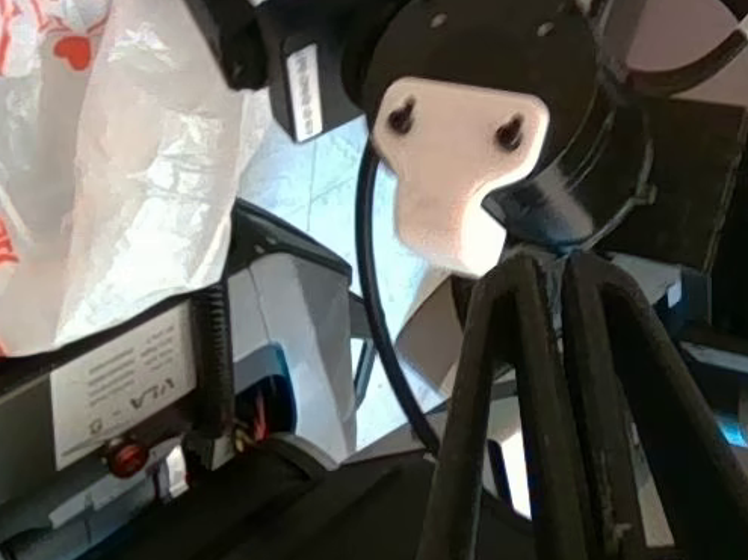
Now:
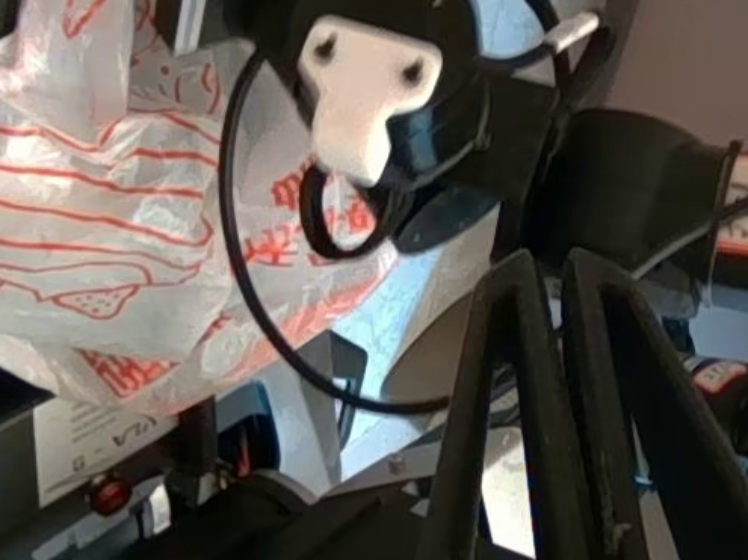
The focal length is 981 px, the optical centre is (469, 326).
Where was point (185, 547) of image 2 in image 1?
[204, 513]
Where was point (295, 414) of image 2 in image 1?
[312, 372]
